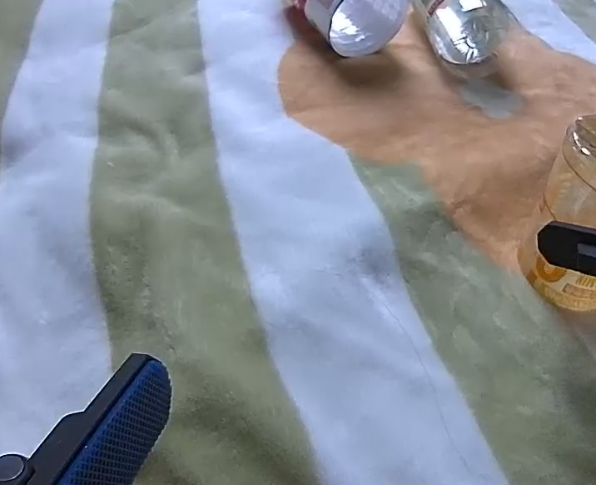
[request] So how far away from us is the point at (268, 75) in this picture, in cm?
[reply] 32.2
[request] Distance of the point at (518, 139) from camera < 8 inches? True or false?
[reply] false
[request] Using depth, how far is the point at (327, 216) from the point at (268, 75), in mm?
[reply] 128
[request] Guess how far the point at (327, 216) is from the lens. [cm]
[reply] 24.3
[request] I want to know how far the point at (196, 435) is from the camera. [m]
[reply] 0.170
